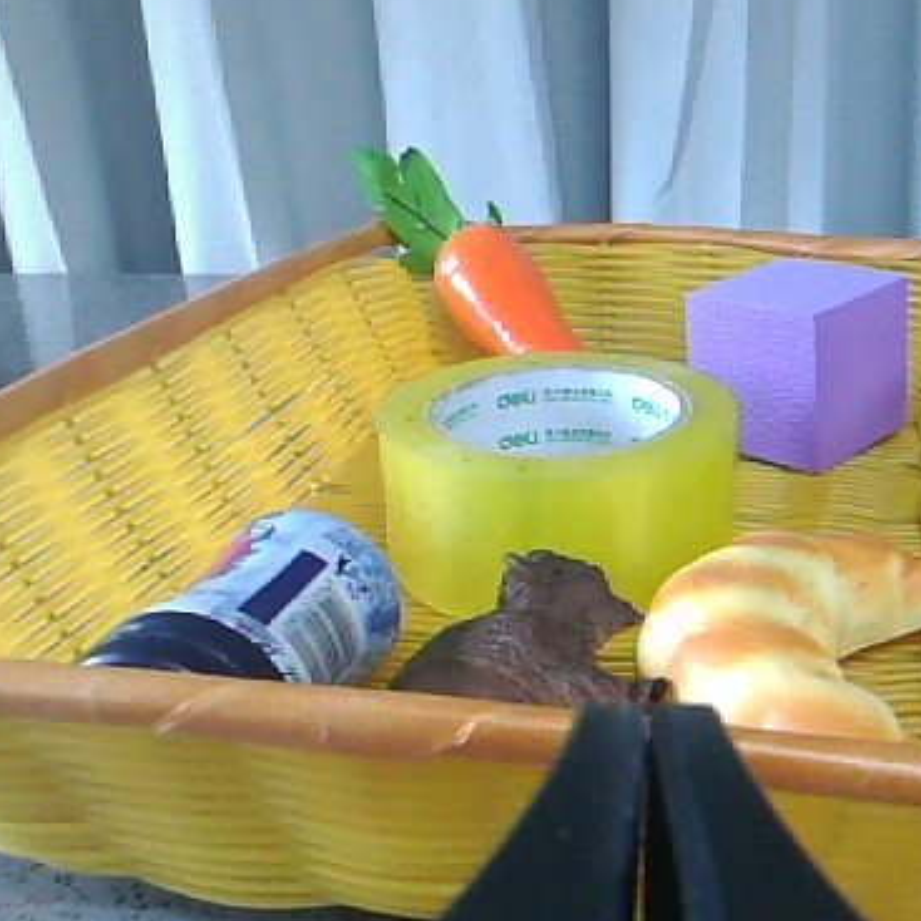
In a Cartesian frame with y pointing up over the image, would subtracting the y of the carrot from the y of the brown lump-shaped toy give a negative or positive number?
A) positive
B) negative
B

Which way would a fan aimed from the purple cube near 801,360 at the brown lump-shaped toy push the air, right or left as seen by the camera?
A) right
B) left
B

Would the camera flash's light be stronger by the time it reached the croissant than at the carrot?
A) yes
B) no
A

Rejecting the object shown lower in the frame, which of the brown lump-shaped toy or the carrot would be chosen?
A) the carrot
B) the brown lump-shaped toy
A

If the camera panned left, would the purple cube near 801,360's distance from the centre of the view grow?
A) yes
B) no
A

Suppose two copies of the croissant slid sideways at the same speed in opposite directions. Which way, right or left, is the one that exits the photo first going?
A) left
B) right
B

